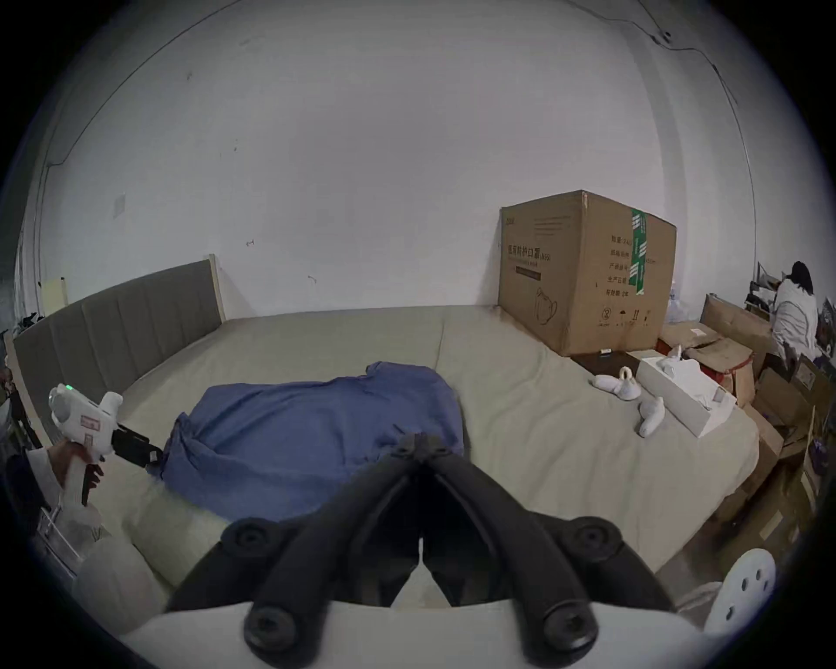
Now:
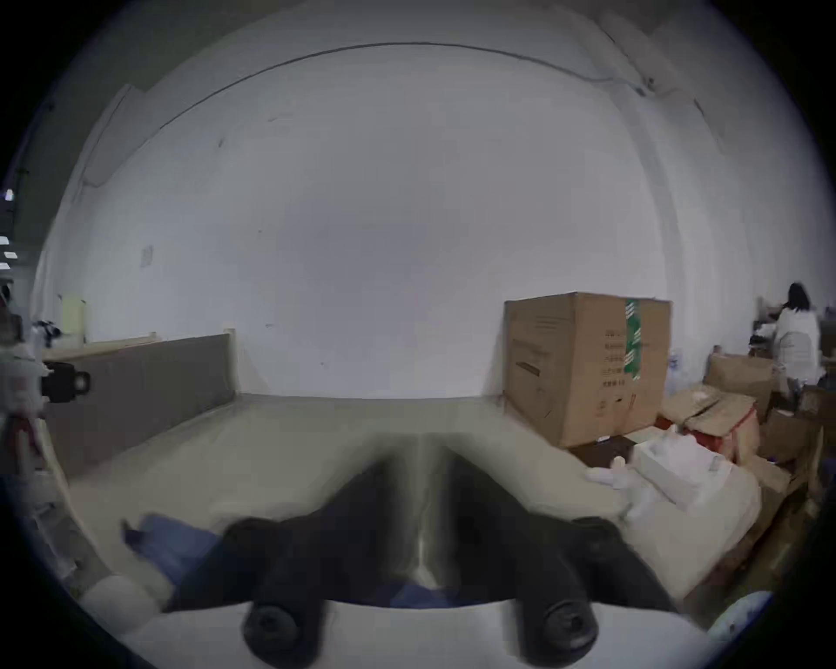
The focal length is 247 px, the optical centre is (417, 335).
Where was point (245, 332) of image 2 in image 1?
[226, 256]
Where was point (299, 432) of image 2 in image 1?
[287, 345]
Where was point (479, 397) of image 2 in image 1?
[473, 306]
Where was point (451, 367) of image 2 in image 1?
[445, 273]
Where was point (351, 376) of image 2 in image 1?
[340, 286]
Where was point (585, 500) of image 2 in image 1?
[595, 407]
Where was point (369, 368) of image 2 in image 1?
[359, 276]
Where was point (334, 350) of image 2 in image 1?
[320, 260]
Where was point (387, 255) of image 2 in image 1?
[375, 158]
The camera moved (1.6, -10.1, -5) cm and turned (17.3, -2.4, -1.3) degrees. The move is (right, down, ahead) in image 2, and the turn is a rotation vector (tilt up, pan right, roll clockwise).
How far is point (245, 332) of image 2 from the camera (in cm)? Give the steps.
Same point in image 1: (226, 256)
Lens distortion: too large to triangulate
Estimated depth ≈ 113.7 cm
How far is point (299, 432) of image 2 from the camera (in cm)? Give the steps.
Same point in image 1: (287, 345)
Lens distortion: too large to triangulate
Estimated depth ≈ 82.5 cm
